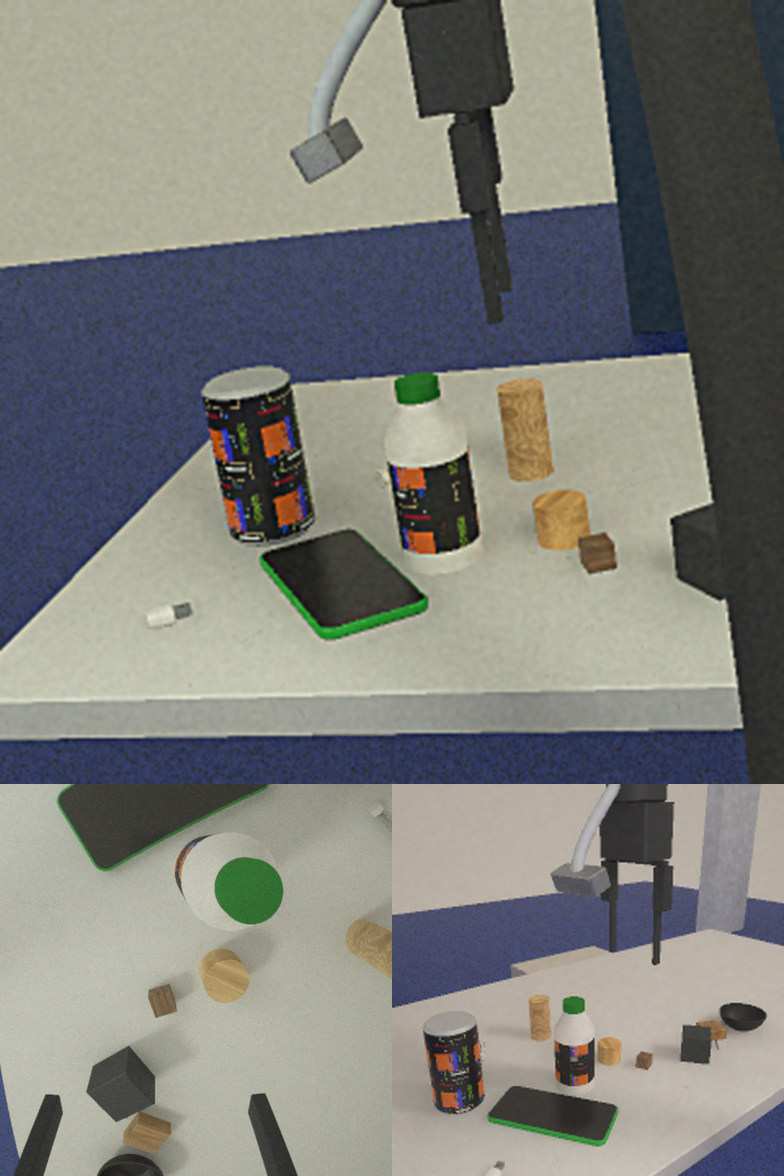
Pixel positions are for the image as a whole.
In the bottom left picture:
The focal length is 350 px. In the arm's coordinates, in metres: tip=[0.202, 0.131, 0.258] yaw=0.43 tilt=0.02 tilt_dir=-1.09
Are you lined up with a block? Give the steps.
Block: pixel (147, 1133)
Going straight down, the gripper lands at: (154, 952)
Gap right in the picture ≈ -0.009 m
Gap up in the picture ≈ -0.190 m
Picture right, in the arm's axes = (cos(yaw), sin(yaw)) = (cos(0.43), sin(0.43)) = (0.909, 0.417)
Picture up, in the arm's axes = (-sin(yaw), cos(yaw)) = (-0.417, 0.909)
Move = gap right × picture right + gap up × picture up = -0.009 × (0.909, 0.417) + (-0.190) × (-0.417, 0.909) = (0.071, -0.176) m
Goal = tip + move = (0.202, 0.131) + (0.071, -0.176) = (0.273, -0.045) m
Length of the move = √(0.071² + (-0.176)²) = 0.190 m
Lined up (within 0.02 m)? 0.190 ≥ 0.02, so no
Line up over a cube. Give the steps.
Cube: pixel (162, 1000)
Going straight down, the gripper lands at: (154, 952)
Gap right in the picture ≈ 0.006 m
Gap up in the picture ≈ -0.036 m
Picture right, in the arm's axes = (cos(yaw), sin(yaw)) = (cos(0.43), sin(0.43)) = (0.909, 0.417)
Picture up, in the arm's axes = (-sin(yaw), cos(yaw)) = (-0.417, 0.909)
Move = gap right × picture right + gap up × picture up = 0.006 × (0.909, 0.417) + (-0.036) × (-0.417, 0.909) = (0.020, -0.030) m
Goal = tip + move = (0.202, 0.131) + (0.020, -0.030) = (0.222, 0.101) m
Length of the move = √(0.020² + (-0.030)²) = 0.036 m
Lined up to begin with (within 0.02 m)? 0.036 ≥ 0.02, so no
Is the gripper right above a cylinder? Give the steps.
Cylinder: pixel (224, 976)
Going straight down, the gripper lands at: (154, 952)
Gap right in the picture ≈ 0.054 m
Gap up in the picture ≈ -0.010 m
Picture right, in the arm's axes = (cos(yaw), sin(yaw)) = (cos(0.43), sin(0.43)) = (0.909, 0.417)
Picture up, in the arm's axes = (-sin(yaw), cos(yaw)) = (-0.417, 0.909)
Move = gap right × picture right + gap up × picture up = 0.054 × (0.909, 0.417) + (-0.010) × (-0.417, 0.909) = (0.053, 0.013) m
Goal = tip + move = (0.202, 0.131) + (0.053, 0.013) = (0.255, 0.144) m
Length of the move = √(0.053² + 0.013²) = 0.055 m
Lined up (within 0.02 m)? 0.055 ≥ 0.02, so no
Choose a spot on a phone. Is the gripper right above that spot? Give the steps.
Phone: pixel (140, 814)
Going straight down, the gripper lands at: (154, 952)
Gap right in the picture ≈ -0.010 m
Gap up in the picture ≈ 0.113 m
Picture right, in the arm's axes = (cos(yaw), sin(yaw)) = (cos(0.43), sin(0.43)) = (0.909, 0.417)
Picture up, in the arm's axes = (-sin(yaw), cos(yaw)) = (-0.417, 0.909)
Move = gap right × picture right + gap up × picture up = -0.010 × (0.909, 0.417) + 0.113 × (-0.417, 0.909) = (-0.056, 0.099) m
Goal = tip + move = (0.202, 0.131) + (-0.056, 0.099) = (0.146, 0.230) m
Length of the move = √((-0.056)² + 0.099²) = 0.114 m
Lined up (within 0.02 m)? 0.114 ≥ 0.02, so no
